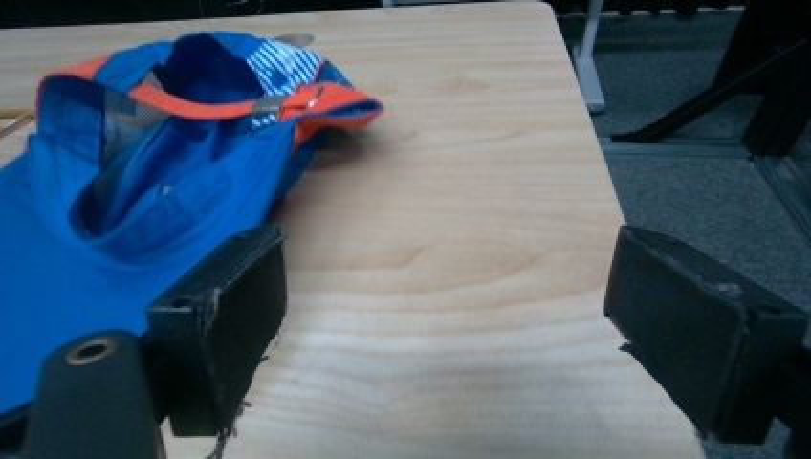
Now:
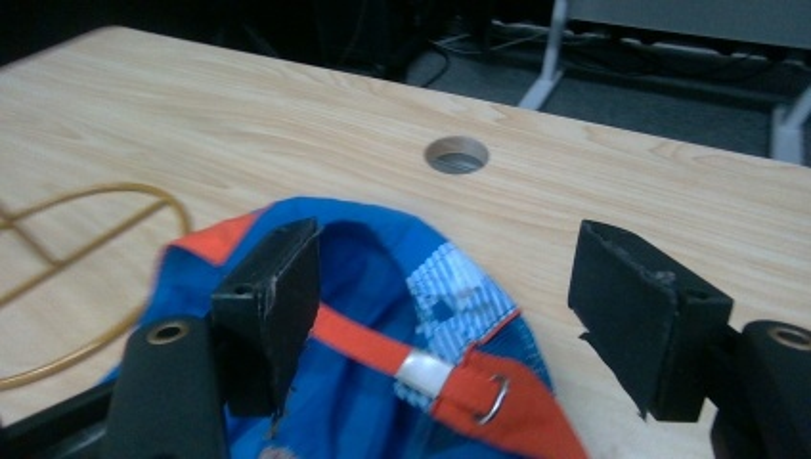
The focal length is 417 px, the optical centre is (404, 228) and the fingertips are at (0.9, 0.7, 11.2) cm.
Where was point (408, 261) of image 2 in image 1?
[245, 52]
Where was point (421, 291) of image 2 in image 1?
[259, 66]
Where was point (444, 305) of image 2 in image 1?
[278, 72]
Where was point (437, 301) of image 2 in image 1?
[272, 71]
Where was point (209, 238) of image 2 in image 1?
[91, 64]
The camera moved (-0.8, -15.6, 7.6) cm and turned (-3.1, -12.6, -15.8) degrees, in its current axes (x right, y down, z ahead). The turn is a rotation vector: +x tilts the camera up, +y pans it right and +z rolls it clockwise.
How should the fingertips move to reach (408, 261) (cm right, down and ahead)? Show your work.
Same point in image 1: (245, 52)
Lens distortion: small
Corrected for the turn = (245, 52) rotated by (3.1, 12.6, 15.8) degrees = (394, 10)
Parallax in y = 10 − 261 = -251 px
Pixels from centre = 10 − 228 = -218 px
Depth = (focal length × move down − pixels from centre × move ahead) ÷ parallax = (417 × (-15.6) − (-218) × 7.6) ÷ (-251) = (-6505.2 − (-1656.8)) ÷ (-251) = -4848.4 ÷ (-251) = 19.3 cm
Right of the camera = (x − centre x) × depth ÷ focal length = (408 − 404) × 19.3 ÷ 417 = 0.2 cm
Down from the camera = (y − centre y) × depth ÷ focal length = (261 − 228) × 19.3 ÷ 417 = 1.5 cm
From the fingertips = (right, down, depth) − fingertips = (0.2, 1.5, 19.3) − (0.9, 0.7, 11.2) = (-0.7, 0.8, 8.1) cm
If I closed now, would that point be between the fingertips? no
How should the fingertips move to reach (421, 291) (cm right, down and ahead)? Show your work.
Same point in image 1: (259, 66)
Lens distortion: small
Corrected for the turn = (259, 66) rotated by (3.1, 12.6, 15.8) degrees = (404, 26)
Parallax in y = 26 − 291 = -265 px
Pixels from centre = 26 − 228 = -202 px
Depth = (focal length × move down − pixels from centre × move ahead) ÷ parallax = (417 × (-15.6) − (-202) × 7.6) ÷ (-265) = (-6505.2 − (-1535.2)) ÷ (-265) = -4970 ÷ (-265) = 18.8 cm
Right of the camera = (x − centre x) × depth ÷ focal length = (421 − 404) × 18.8 ÷ 417 = 0.8 cm
Down from the camera = (y − centre y) × depth ÷ focal length = (291 − 228) × 18.8 ÷ 417 = 2.8 cm
From the fingertips = (right, down, depth) − fingertips = (0.8, 2.8, 18.8) − (0.9, 0.7, 11.2) = (-0.1, 2.1, 7.6) cm
If I closed now, would that point be between the fingertips? no
